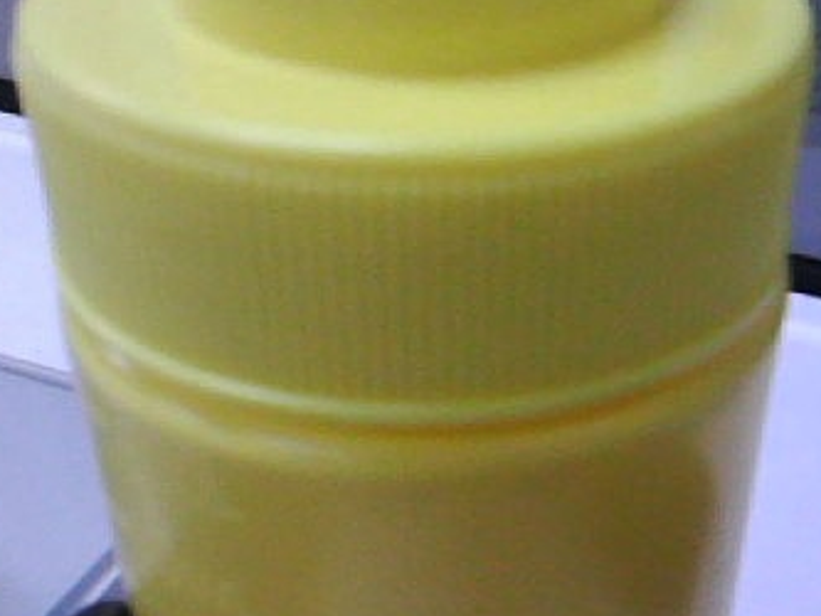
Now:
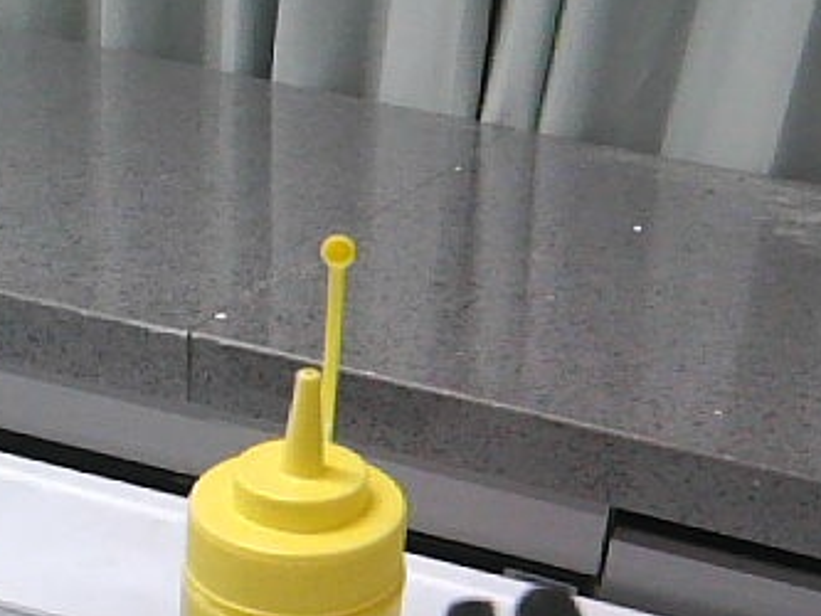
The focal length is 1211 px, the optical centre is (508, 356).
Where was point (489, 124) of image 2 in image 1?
out of view
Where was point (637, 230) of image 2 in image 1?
out of view
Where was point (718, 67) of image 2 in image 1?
out of view
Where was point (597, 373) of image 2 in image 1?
out of view
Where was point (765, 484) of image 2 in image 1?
out of view
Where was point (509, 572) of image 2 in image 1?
out of view
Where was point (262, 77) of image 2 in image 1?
out of view
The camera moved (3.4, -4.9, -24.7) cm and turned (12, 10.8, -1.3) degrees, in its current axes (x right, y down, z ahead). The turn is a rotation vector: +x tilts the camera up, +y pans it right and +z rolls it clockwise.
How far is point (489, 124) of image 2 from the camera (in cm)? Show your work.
Match in image 1: out of view, so can't triangulate
Depth ≈ 116.4 cm
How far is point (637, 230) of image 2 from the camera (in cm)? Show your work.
Match in image 1: out of view, so can't triangulate
Depth ≈ 88.7 cm
